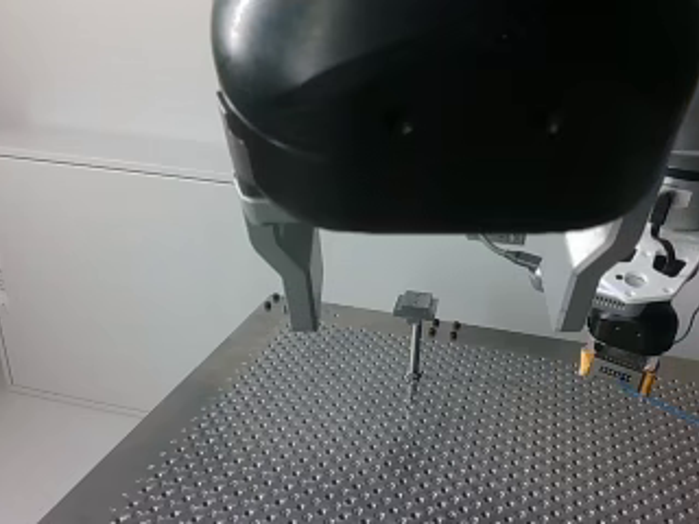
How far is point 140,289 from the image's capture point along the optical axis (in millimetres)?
1669

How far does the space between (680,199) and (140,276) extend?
1.391m

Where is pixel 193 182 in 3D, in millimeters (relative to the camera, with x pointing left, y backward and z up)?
(345, -1503, 176)

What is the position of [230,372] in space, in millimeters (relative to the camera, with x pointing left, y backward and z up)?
(141, -794, -131)

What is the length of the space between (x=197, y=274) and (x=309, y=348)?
0.812 metres

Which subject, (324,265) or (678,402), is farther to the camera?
(324,265)

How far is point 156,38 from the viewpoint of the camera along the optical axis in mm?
1648

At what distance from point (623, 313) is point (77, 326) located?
1.554 m

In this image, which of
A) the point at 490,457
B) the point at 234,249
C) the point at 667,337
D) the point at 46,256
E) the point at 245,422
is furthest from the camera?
the point at 46,256

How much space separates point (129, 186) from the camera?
155.8 cm

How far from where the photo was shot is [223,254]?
1.552 m

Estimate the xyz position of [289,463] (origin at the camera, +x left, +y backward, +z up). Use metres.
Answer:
(0.058, -0.641, -0.195)

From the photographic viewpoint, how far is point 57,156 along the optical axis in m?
1.586

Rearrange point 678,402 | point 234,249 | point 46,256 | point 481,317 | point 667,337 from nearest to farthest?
1. point 667,337
2. point 678,402
3. point 481,317
4. point 234,249
5. point 46,256

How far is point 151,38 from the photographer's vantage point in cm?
165.2

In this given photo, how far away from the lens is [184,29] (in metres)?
1.618

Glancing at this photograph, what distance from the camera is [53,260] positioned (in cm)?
171.2

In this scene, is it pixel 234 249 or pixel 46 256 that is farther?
pixel 46 256

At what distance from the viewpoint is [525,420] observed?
0.714 metres

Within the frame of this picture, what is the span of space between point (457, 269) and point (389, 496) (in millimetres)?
831

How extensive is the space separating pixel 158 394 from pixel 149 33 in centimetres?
91.1

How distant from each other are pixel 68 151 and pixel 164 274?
353 mm

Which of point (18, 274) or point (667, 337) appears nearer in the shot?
point (667, 337)
